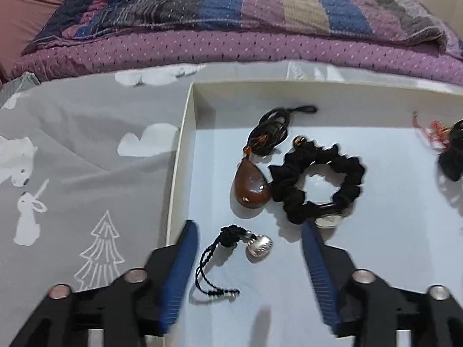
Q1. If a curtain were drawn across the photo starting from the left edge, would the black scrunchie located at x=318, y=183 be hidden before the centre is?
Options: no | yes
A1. no

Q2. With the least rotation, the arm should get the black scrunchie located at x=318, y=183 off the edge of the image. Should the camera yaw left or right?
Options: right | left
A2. left

